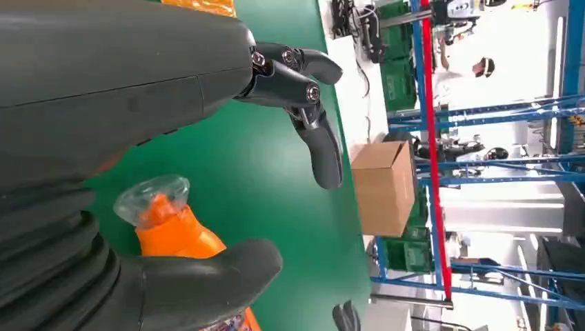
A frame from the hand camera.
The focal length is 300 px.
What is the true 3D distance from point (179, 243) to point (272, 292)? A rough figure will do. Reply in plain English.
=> About 27 centimetres.
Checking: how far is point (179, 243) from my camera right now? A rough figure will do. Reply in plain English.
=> Depth: 26 centimetres.
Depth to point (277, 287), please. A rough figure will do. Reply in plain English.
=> 50 centimetres or so.
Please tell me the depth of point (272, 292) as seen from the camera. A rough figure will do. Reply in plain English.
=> 49 centimetres from the camera.
